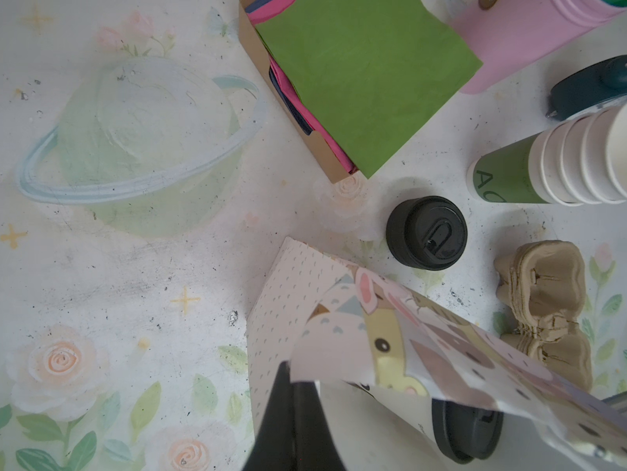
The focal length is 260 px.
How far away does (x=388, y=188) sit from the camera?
0.372 meters

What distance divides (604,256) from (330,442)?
0.644 metres

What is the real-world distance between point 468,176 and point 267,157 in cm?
29.5

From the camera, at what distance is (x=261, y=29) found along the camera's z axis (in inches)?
10.65

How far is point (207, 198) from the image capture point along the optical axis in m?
0.308

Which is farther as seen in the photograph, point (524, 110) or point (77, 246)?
point (524, 110)

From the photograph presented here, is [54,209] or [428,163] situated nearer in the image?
[54,209]

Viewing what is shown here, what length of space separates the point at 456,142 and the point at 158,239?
16.69 inches

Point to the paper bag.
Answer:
(335,293)

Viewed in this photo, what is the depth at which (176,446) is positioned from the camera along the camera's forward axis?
30.8 cm

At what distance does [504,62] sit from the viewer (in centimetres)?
33.5

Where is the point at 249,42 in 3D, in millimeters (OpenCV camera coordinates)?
(-76, -209, 294)

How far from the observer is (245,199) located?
0.320 metres

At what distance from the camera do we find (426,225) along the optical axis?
33.4 cm

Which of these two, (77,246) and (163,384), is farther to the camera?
(163,384)

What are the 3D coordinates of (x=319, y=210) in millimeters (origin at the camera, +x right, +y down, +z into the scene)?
(5, -32, 346)

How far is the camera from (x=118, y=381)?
289 millimetres

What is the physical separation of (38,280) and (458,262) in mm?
527
